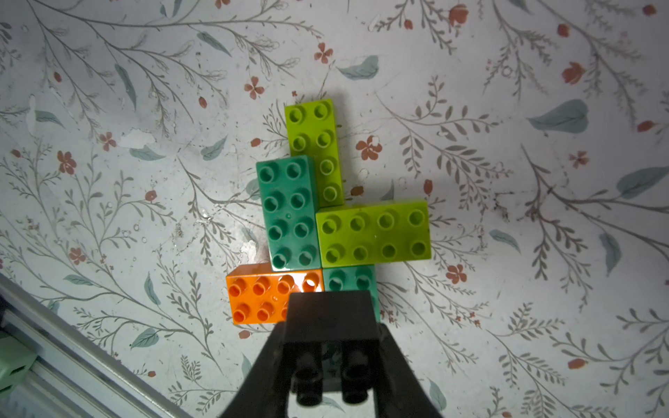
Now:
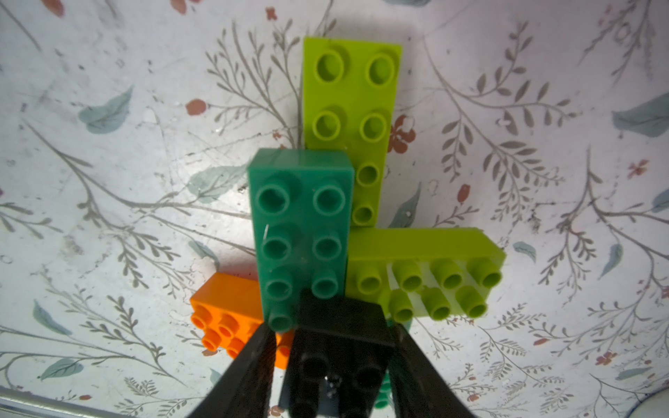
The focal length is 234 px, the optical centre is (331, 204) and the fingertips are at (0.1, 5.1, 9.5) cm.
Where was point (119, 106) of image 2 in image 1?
[219, 145]
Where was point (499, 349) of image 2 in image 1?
[525, 369]
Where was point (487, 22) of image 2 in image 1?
[412, 79]
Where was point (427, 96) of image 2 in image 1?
[384, 123]
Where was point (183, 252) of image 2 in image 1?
[237, 236]
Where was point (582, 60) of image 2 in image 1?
[485, 90]
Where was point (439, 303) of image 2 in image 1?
[385, 242]
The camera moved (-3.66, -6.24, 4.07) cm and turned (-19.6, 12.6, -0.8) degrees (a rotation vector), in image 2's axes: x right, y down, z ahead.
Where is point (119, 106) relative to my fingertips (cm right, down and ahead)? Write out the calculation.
Match in image 1: (219, 145)
Lens distortion: small
Corrected for the turn = (219, 145) rotated by (19.6, -12.6, 0.8) degrees = (118, 25)
Shift in y = 25 - 106 = -81 px
Pixels from centre = 25 - 204 = -179 px
Depth = (focal length · move down - pixels from centre · move ahead) / shift = (234 · (-6.24) - (-179) · 4.07) / (-81) = (-1460.16 - (-728.53)) / (-81) = -731.63 / (-81) = 9.0 cm
Right of the camera ≈ -8.2 cm
Down from the camera ≈ -3.5 cm
Offset = (right, down, depth) - fingertips = (-8.2, -3.5, 9.0) - (0.1, 5.1, 9.5) = (-8.3, -8.6, -0.5) cm
Would closing now pinch that exact spot? no
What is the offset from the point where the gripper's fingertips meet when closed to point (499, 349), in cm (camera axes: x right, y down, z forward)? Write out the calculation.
Match in image 1: (525, 369)
Lens distortion: small
Corrected for the turn = (525, 369) rotated by (19.6, -12.6, 0.8) degrees = (430, 259)
Shift in y = 259 - 349 = -90 px
Pixels from centre = 259 - 204 = 55 px
Depth = (focal length · move down - pixels from centre · move ahead) / shift = (234 · (-6.24) - 55 · 4.07) / (-90) = (-1460.16 - 223.85) / (-90) = -1684.01 / (-90) = 18.7 cm
Right of the camera ≈ 13.4 cm
Down from the camera ≈ 10.9 cm
Offset = (right, down, depth) - fingertips = (13.4, 10.9, 18.7) - (0.1, 5.1, 9.5) = (13.3, 5.8, 9.2) cm
Would closing now pinch that exact spot? no
